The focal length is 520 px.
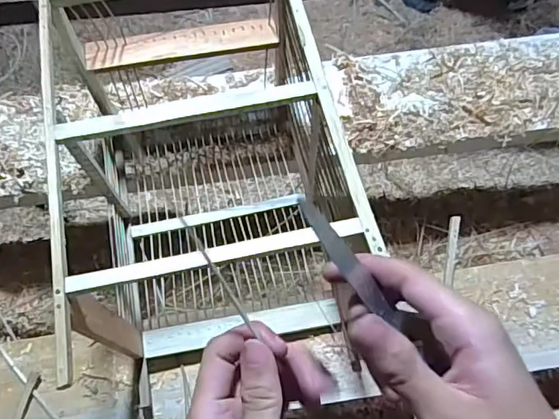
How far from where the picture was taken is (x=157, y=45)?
1.773 ft

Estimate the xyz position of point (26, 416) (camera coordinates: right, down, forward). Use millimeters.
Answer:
(-256, 209, 511)

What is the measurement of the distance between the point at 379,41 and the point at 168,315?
102.0cm

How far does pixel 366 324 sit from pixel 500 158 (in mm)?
945

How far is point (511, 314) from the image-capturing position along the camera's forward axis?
54.8 cm

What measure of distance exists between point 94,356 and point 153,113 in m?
0.280

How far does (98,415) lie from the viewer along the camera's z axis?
0.515 m

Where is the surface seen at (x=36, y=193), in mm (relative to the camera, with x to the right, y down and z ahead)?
(-297, -19, 620)

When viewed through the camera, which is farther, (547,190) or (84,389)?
(547,190)

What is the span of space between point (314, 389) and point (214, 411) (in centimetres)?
5.1

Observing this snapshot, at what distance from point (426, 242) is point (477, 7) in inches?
35.20

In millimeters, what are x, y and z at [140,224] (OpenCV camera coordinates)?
(-157, 17, 574)

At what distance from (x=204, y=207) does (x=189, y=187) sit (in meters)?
0.035

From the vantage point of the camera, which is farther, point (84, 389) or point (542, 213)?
point (542, 213)

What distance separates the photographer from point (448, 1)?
1.406m

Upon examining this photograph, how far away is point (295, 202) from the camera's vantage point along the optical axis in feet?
1.918

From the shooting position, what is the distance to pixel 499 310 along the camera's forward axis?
21.66 inches

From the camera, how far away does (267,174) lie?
23.96 inches

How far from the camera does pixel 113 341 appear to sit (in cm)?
41.0

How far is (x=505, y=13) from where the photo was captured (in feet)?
4.572
